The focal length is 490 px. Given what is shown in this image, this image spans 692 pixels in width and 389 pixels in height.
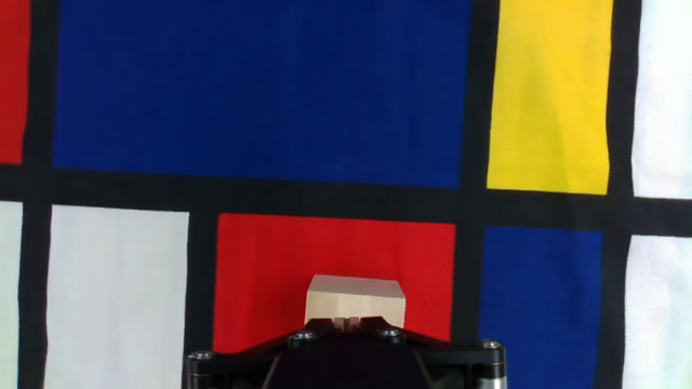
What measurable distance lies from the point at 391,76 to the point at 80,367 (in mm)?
309

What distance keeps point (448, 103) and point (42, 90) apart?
0.957ft

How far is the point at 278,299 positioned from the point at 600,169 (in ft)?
0.833

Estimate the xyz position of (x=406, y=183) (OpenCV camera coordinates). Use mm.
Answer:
(41, -13, 355)

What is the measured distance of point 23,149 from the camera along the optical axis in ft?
1.151

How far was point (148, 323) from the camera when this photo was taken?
0.355 m

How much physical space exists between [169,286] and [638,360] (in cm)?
34.9

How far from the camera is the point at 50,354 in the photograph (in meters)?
0.354

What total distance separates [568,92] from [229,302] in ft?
0.949

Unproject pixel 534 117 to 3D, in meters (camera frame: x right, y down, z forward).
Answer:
(0.134, -0.061, 0.356)

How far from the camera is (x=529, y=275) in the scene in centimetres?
35.9

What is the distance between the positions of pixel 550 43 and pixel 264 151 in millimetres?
222

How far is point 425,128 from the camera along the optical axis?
1.165 ft

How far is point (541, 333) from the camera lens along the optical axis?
0.360m

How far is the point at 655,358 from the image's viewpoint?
1.188 feet

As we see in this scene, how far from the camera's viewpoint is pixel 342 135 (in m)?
0.355

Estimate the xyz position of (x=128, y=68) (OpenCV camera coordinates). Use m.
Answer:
(-0.159, -0.095, 0.352)

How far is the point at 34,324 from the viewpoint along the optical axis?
13.91 inches
